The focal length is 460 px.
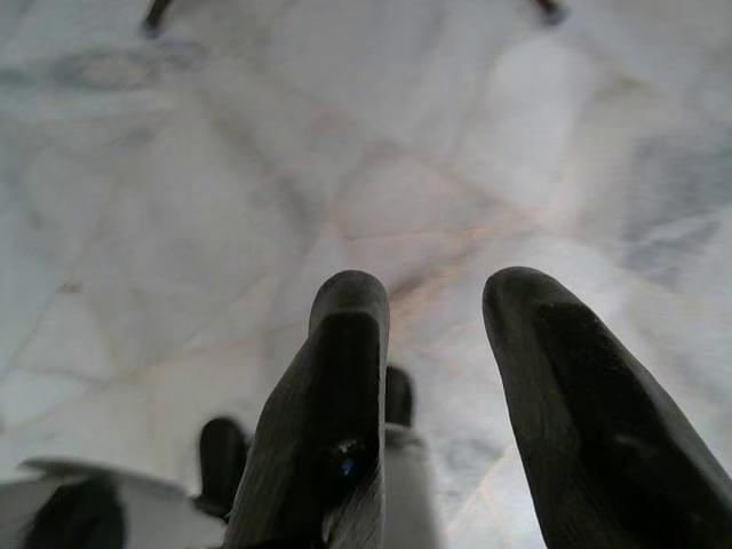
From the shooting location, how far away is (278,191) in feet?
2.260

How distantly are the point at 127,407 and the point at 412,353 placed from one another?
40.0 cm

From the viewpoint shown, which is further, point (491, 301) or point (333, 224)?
point (333, 224)

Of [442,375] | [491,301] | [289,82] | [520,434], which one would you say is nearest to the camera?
[520,434]

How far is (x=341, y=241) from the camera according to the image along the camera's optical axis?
666mm

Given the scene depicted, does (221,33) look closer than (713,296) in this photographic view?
No

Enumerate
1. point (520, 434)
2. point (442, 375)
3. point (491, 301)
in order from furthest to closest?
point (442, 375) → point (491, 301) → point (520, 434)

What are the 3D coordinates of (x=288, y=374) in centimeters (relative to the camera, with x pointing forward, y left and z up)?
(7.2, 1.2, -1.6)

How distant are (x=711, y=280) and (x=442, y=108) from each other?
0.450 meters

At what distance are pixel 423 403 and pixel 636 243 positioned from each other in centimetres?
37.5

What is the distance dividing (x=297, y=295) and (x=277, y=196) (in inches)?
5.95

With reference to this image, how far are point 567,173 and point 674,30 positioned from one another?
0.399 m

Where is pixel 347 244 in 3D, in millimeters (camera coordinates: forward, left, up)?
(664, 26, 35)

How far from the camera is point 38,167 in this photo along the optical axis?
2.633 ft

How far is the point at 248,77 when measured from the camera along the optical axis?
77.1cm

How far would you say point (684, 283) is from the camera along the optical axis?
0.650 m

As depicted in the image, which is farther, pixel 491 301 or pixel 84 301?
pixel 84 301

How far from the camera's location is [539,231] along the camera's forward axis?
0.663 m

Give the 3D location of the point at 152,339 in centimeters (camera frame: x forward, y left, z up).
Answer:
(65.7, 29.9, -9.8)

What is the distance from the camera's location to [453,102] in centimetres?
70.4

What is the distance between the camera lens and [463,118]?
69.6 centimetres

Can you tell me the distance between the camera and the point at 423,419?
2.034 feet

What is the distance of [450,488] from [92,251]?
613 millimetres
